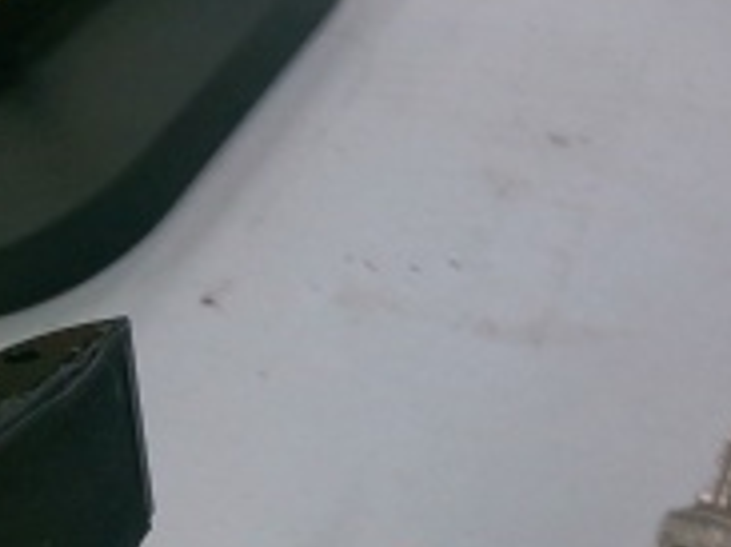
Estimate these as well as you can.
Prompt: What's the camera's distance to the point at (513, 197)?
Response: 325 mm

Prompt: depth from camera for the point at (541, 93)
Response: 368 mm

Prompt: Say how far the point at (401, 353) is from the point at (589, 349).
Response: 61 mm

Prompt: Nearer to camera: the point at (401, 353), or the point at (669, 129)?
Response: the point at (401, 353)

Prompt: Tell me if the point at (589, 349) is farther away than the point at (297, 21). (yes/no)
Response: no

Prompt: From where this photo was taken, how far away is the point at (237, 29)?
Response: 450 mm

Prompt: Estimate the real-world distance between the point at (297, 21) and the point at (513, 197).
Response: 151 mm

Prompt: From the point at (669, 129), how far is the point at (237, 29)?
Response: 226 mm

